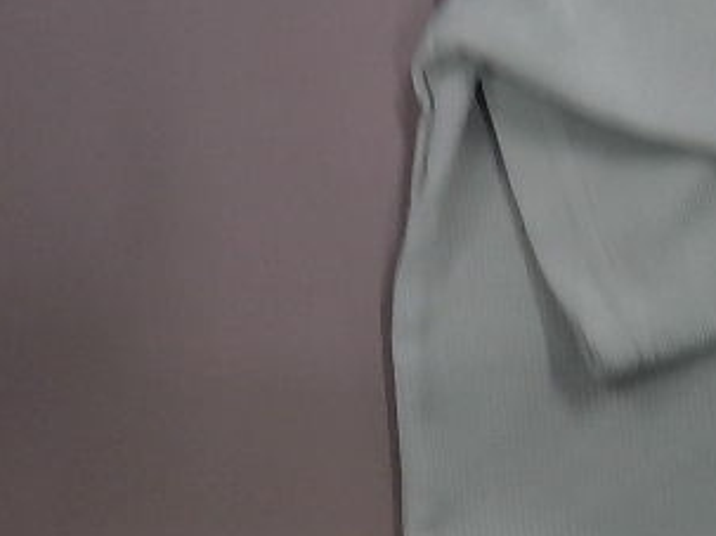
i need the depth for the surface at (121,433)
36.0 centimetres

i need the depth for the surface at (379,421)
35.8 centimetres

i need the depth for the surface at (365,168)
36.9 centimetres

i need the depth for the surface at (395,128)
37.0 centimetres

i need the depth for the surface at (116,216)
36.9 centimetres

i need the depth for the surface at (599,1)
37.2 centimetres

